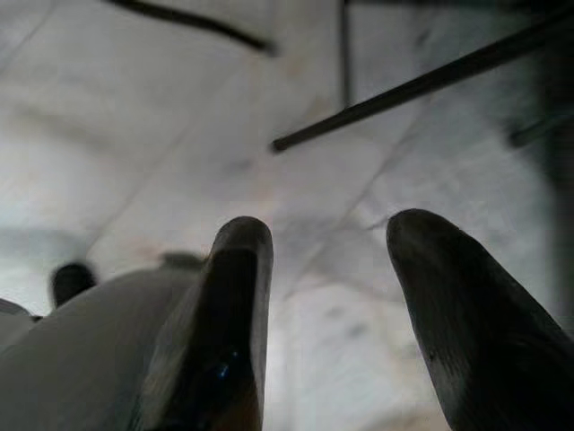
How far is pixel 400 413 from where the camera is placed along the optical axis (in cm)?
58.9

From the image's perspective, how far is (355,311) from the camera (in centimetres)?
59.6

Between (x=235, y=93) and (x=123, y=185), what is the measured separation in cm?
23.8

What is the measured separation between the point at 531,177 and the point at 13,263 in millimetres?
974

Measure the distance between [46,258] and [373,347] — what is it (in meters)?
0.556

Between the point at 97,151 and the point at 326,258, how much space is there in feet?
1.375

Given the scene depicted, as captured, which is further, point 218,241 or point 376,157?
point 376,157

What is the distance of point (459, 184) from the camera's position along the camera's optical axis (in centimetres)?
63.6

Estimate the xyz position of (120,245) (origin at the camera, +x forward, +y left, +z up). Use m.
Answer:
(0.586, 0.270, -0.055)

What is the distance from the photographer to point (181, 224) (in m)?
0.590

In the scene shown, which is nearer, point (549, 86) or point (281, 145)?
point (281, 145)

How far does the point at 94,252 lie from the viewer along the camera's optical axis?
58.6 cm

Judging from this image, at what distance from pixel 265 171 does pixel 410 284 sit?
52.3 cm

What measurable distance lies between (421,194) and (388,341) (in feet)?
0.823

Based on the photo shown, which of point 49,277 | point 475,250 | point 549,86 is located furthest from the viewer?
point 549,86

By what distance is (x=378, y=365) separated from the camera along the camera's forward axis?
23.25 inches

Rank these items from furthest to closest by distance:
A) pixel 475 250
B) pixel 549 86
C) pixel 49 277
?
pixel 549 86
pixel 49 277
pixel 475 250

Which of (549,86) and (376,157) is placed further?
(549,86)

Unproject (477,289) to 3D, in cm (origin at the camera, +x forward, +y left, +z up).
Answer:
(6.4, -3.4, -1.4)

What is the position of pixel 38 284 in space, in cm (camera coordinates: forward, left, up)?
(58.7, 40.7, -11.8)

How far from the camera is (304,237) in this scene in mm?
602

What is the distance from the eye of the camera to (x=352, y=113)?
47.6 cm

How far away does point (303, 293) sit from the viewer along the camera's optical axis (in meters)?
0.599
